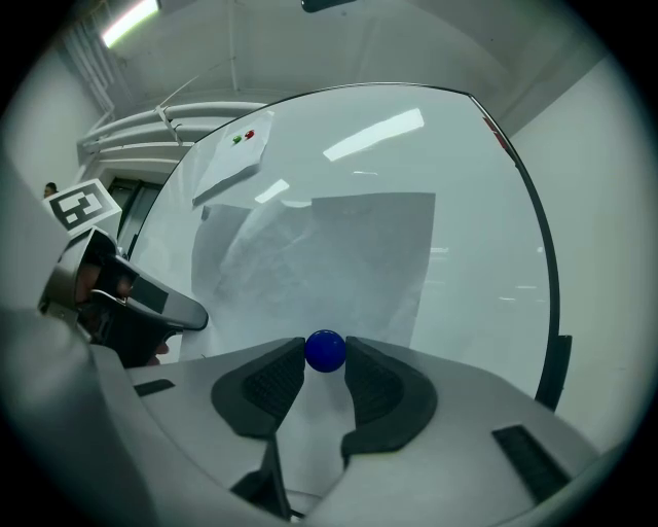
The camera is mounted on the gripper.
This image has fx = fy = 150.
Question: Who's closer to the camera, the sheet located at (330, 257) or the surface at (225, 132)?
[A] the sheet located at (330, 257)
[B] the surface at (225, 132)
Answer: A

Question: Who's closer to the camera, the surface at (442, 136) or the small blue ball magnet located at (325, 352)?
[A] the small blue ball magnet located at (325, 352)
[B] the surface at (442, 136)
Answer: A

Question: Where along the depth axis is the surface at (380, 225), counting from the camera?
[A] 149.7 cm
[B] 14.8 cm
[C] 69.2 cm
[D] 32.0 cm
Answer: B

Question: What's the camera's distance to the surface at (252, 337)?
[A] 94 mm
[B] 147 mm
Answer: B

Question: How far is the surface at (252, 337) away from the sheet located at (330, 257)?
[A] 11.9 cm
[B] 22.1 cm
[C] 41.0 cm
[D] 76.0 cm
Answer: A

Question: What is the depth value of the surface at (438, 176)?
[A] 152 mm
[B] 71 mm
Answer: A

